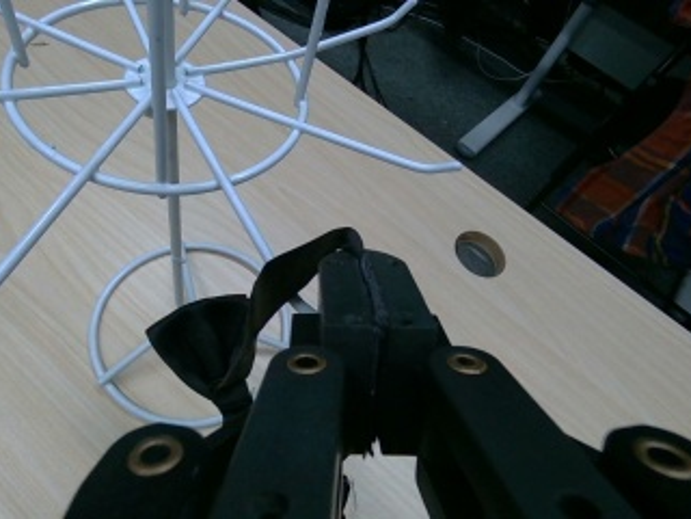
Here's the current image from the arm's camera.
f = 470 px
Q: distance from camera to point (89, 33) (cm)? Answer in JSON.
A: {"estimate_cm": 45.0}
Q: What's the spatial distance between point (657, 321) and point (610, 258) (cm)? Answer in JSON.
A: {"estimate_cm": 96.5}
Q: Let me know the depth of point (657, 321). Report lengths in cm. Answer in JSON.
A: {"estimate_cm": 44.7}
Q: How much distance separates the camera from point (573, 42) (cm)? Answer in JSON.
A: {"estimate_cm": 144.6}
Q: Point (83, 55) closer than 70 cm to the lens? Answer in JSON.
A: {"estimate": true}
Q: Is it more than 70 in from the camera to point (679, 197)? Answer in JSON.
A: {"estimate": false}
